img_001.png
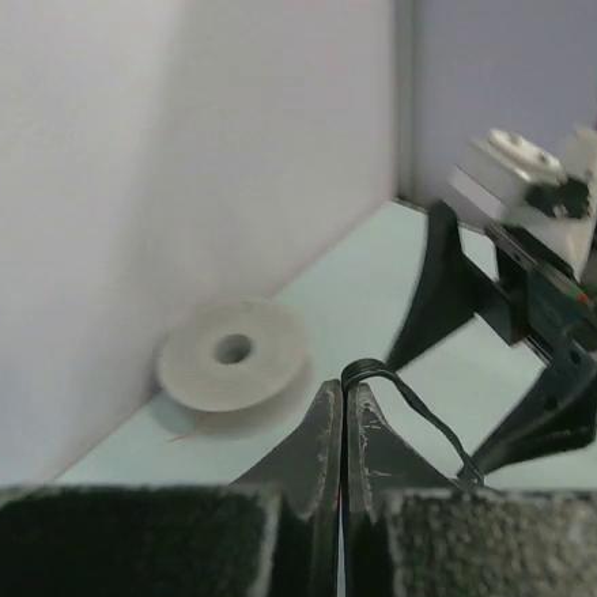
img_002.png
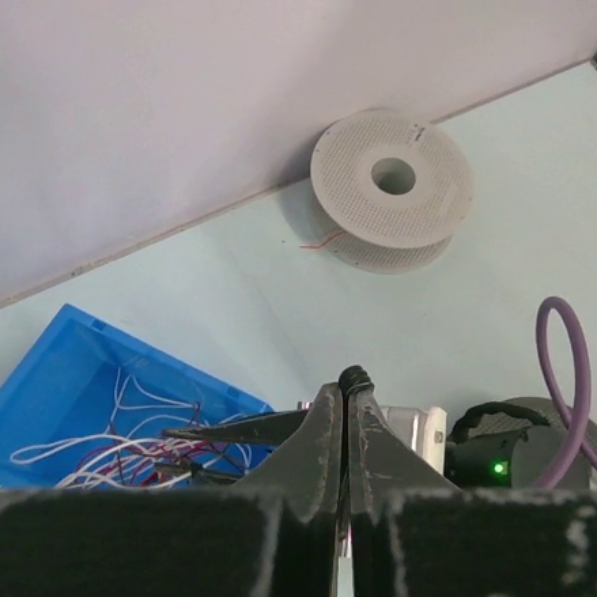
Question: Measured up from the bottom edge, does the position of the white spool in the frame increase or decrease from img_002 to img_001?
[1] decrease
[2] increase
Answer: 1

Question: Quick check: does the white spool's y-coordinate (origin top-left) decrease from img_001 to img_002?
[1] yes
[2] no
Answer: 1

